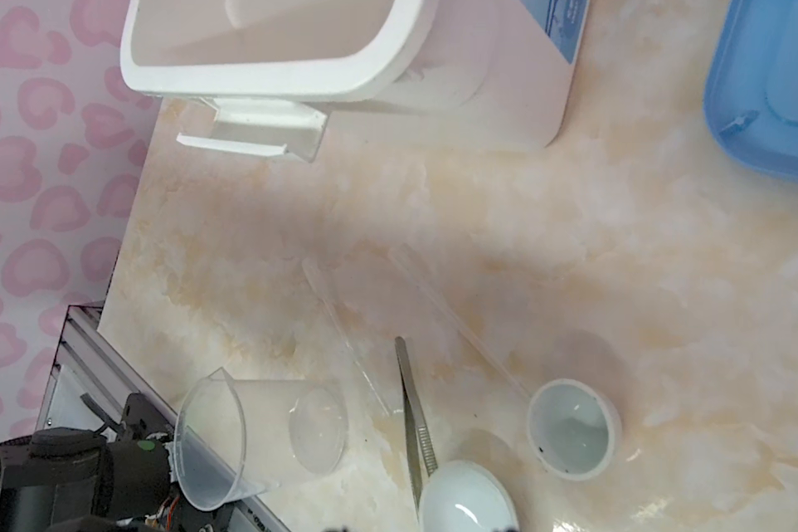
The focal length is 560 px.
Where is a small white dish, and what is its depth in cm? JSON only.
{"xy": [466, 505], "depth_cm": 32.5}
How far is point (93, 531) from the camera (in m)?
0.173
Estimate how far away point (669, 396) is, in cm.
28.0
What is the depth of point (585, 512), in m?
0.296
